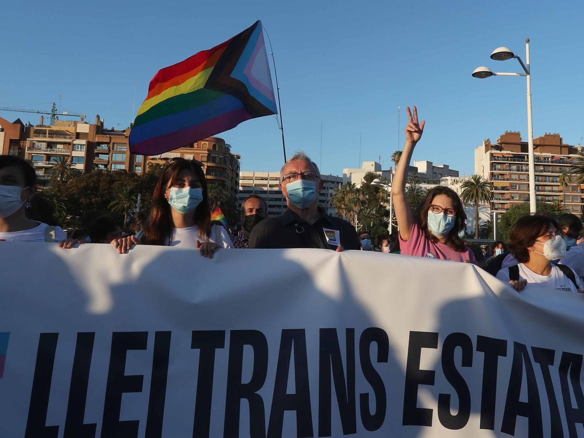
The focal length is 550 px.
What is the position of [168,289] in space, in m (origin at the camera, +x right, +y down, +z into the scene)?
(-0.59, 0.34, 2.71)

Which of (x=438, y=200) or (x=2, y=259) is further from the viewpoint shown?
(x=438, y=200)

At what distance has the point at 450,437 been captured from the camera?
2500 millimetres

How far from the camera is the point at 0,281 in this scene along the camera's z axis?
265cm

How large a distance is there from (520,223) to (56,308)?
2749mm

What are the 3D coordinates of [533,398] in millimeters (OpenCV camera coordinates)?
(1185, 880, 2574)

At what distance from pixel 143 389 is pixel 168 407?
14 centimetres

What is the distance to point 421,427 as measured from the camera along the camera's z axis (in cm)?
253

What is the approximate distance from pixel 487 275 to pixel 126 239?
1.82 metres

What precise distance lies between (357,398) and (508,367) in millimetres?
777

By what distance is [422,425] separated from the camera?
2.53 m

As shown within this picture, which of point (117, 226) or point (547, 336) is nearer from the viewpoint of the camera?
point (547, 336)

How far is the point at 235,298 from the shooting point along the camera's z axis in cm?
272

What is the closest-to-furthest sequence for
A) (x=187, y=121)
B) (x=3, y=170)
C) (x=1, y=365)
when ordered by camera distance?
(x=1, y=365) < (x=3, y=170) < (x=187, y=121)

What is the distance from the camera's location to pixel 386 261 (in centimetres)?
276

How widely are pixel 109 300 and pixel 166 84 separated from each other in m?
2.71

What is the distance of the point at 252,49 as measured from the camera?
4.85m

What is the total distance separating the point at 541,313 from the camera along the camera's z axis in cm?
273

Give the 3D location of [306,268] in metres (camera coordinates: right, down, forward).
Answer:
(0.08, 0.25, 2.77)

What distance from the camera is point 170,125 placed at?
462 centimetres

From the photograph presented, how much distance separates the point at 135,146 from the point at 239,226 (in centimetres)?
278

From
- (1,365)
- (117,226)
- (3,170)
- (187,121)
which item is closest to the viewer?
(1,365)

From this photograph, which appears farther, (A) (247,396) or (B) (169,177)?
(B) (169,177)
